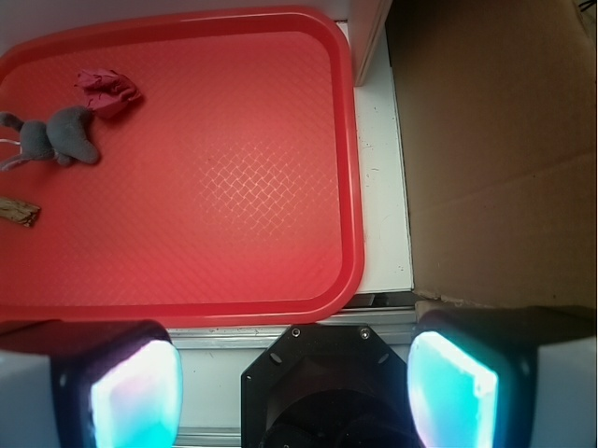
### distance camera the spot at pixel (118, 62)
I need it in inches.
About 12.0in.

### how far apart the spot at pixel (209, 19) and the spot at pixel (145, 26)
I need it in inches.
About 2.6in.

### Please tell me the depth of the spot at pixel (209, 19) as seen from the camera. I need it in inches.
About 11.5in.

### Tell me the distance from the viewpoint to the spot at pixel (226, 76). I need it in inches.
About 11.8in.

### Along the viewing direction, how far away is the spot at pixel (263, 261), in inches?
About 11.2in.

